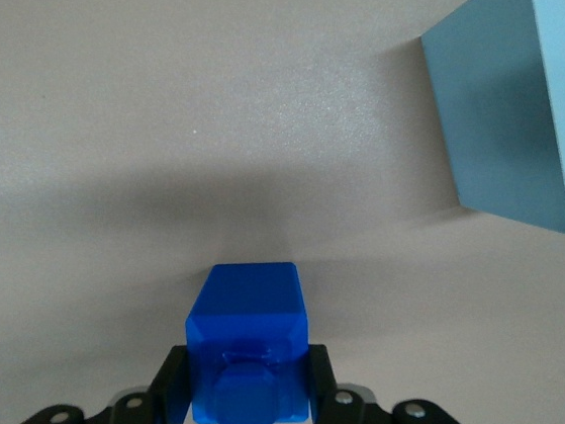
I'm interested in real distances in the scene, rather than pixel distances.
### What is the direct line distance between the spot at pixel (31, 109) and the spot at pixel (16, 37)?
3.4 centimeters

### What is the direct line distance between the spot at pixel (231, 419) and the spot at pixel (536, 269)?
18.4 centimeters

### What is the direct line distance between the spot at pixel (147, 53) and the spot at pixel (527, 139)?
16.8 centimeters

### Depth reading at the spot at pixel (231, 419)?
12.6 centimeters

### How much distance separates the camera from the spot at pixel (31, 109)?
19.0 centimeters

